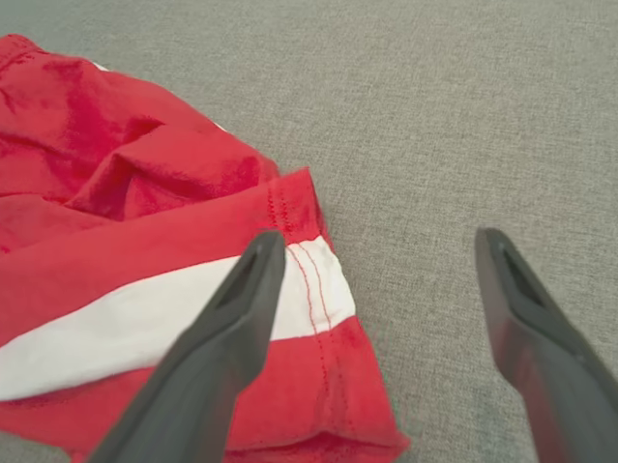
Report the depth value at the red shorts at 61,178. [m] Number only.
0.245

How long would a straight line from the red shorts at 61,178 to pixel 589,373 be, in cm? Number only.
24.5

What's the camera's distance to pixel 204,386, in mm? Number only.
74

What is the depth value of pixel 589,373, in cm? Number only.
7.1

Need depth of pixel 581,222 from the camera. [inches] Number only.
8.0

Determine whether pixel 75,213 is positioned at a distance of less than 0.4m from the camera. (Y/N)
Y

